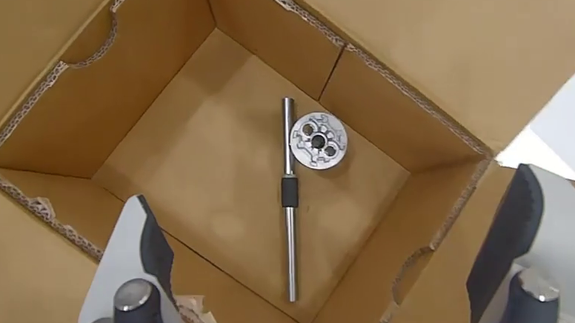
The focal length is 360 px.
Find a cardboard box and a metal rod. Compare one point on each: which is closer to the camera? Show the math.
Cardboard box: at (93, 44), depth ≈ 26.8 cm
Metal rod: at (290, 188), depth ≈ 39.7 cm
Compare the depths: 26.8 < 39.7
Closer: cardboard box
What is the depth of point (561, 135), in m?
1.230
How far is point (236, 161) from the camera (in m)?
0.409
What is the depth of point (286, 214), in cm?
39.8
